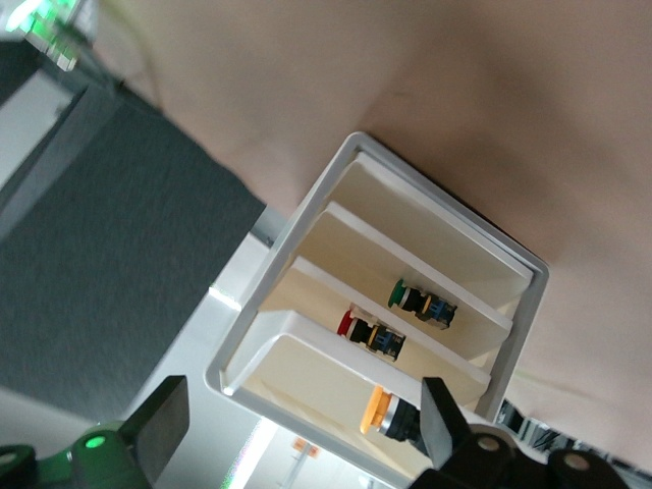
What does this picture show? A tilted view from a robot gripper shows a pale divided tray holding three push-button-like parts with coloured caps, with black gripper fingers at the bottom edge.
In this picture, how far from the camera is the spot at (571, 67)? 24.3 cm
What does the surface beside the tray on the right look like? It is a plain, smooth, pinkish-beige surface.
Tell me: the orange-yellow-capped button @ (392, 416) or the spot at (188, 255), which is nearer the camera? the orange-yellow-capped button @ (392, 416)
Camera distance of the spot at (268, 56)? 39.5 cm
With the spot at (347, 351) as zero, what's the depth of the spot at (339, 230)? 22.7 cm
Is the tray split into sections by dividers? Yes, raised dividers split the tray into sections.
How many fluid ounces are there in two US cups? There are 16 US fluid ounces in two US cups.
